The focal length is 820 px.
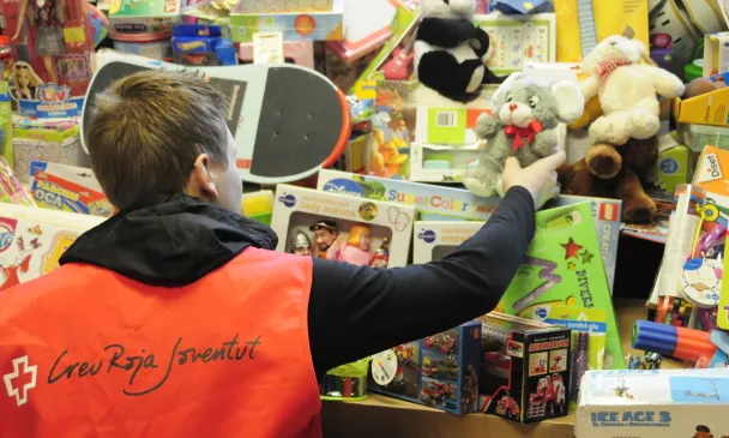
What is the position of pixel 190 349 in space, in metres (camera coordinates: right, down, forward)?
(-0.20, 0.15, 0.95)

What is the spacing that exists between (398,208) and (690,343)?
56 cm

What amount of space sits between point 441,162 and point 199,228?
84cm

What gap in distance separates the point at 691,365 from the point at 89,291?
0.87 m

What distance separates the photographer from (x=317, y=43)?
198 centimetres

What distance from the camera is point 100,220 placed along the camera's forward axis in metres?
1.57

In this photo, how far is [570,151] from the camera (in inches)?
65.6

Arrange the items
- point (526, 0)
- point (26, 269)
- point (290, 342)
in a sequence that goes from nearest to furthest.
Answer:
point (290, 342), point (26, 269), point (526, 0)

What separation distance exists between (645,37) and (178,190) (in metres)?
1.19

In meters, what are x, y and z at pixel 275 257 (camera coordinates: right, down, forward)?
(-0.11, 0.05, 0.99)

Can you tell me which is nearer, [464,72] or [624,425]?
[624,425]

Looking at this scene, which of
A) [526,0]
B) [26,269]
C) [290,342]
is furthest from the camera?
[526,0]

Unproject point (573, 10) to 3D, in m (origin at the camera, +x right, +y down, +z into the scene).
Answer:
(0.47, -0.46, 1.83)

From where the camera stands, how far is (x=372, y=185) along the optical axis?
159 centimetres

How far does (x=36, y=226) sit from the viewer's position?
5.13ft

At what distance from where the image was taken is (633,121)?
1.54 meters

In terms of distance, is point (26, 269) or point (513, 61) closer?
point (26, 269)

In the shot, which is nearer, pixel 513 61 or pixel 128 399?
pixel 128 399

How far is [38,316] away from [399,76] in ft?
3.68

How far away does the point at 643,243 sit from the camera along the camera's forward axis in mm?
1555

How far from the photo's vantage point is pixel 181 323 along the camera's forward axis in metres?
0.95

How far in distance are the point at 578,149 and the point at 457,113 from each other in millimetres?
269

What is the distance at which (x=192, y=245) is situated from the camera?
93cm
